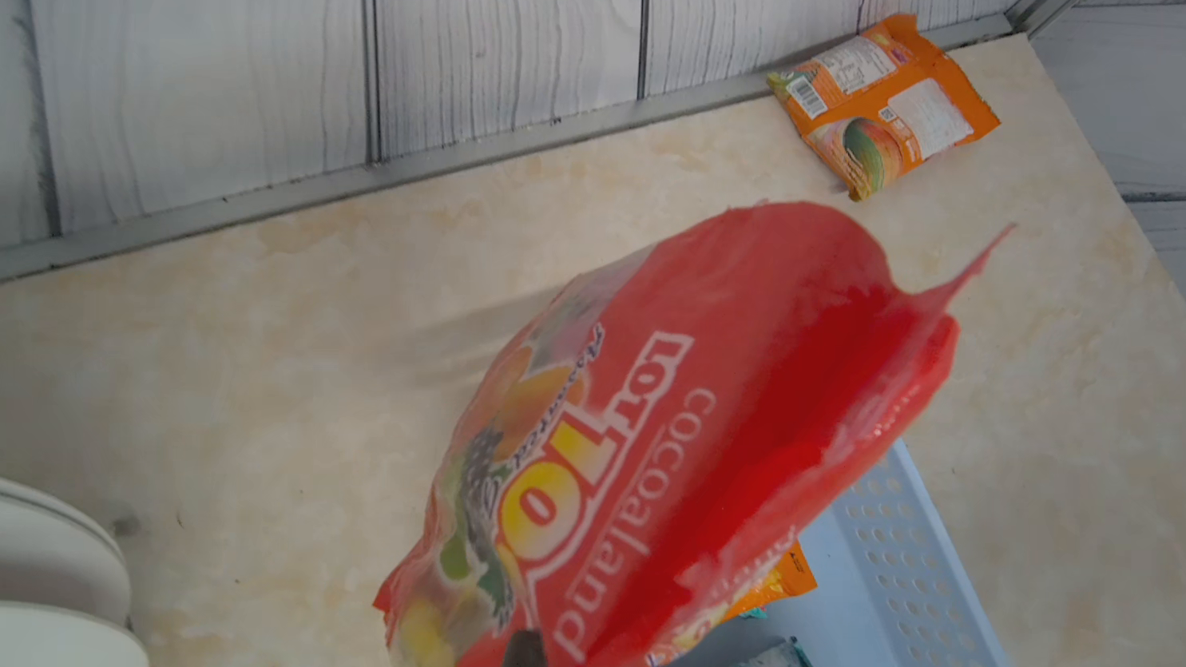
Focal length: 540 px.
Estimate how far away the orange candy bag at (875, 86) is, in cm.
45.7
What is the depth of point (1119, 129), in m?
0.51
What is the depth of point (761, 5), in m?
0.41
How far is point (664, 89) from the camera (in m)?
0.46
